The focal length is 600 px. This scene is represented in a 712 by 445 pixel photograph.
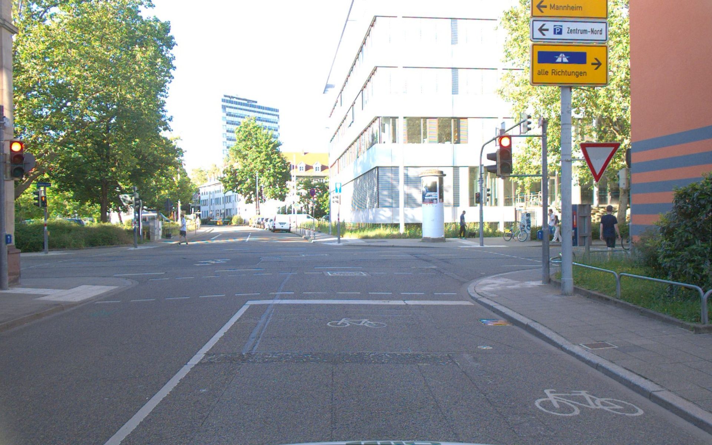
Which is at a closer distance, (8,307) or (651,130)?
(8,307)

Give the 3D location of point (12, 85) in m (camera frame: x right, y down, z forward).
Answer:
(-8.44, -3.08, 14.45)

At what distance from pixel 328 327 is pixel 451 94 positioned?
41322mm

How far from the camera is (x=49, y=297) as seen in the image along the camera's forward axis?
12918 millimetres

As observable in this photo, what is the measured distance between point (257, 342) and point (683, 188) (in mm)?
6631

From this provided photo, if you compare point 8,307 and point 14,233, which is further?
point 14,233

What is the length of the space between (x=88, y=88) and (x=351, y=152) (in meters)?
36.9

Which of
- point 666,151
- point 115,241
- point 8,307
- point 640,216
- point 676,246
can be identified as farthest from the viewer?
point 115,241

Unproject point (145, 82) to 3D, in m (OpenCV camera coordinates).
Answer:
(-11.87, -7.14, 32.93)

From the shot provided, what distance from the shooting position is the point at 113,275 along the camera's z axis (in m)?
17.7

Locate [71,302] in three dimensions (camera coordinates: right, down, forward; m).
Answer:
(-5.87, 1.61, 12.09)

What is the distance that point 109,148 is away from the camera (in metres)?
43.7

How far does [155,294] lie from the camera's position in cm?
1334

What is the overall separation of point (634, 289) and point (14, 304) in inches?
440

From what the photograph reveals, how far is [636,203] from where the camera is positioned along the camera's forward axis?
56.5 feet

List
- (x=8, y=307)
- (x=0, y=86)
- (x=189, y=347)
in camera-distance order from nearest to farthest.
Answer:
(x=189, y=347)
(x=8, y=307)
(x=0, y=86)

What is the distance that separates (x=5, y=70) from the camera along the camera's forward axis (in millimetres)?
14168

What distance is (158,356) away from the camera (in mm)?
7072

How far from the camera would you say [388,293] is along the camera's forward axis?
41.8 ft

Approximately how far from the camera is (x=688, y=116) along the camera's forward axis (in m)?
14.9

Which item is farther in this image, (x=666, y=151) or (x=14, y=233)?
(x=666, y=151)

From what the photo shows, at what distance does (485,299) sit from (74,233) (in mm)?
29791

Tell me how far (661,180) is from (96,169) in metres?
43.0
